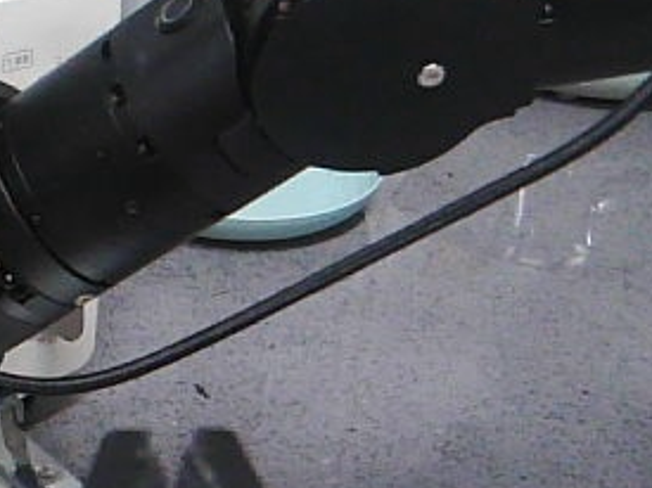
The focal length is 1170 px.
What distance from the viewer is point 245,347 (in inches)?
22.42

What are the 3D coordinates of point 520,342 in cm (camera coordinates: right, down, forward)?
(9.5, 4.8, 60.2)

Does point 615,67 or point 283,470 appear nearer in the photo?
point 615,67

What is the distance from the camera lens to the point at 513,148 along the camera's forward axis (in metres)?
0.808

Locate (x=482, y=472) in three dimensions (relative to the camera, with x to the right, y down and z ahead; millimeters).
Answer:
(64, 96, 512)

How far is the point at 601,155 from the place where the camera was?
80.9 cm

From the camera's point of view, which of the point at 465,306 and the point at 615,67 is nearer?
the point at 615,67

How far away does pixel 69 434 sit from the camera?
0.498 m

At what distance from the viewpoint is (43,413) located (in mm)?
507

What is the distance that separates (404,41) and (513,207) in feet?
1.654

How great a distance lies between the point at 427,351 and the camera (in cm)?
58.6

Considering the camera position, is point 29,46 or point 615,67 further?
point 29,46

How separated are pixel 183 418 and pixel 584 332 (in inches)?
8.59

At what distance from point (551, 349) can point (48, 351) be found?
25.9 centimetres

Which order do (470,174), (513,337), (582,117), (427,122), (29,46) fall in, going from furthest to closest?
(582,117)
(470,174)
(513,337)
(29,46)
(427,122)

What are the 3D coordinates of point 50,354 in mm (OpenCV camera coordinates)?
(-112, 45, 469)

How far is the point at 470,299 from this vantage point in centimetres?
63.2

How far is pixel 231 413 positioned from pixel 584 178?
0.343 metres

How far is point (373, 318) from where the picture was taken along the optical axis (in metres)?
0.606

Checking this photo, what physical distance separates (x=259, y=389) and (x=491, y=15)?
1.089 ft

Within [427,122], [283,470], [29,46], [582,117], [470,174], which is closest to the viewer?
[427,122]

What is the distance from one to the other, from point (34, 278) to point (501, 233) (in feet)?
1.499

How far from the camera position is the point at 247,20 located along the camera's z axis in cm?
23.9
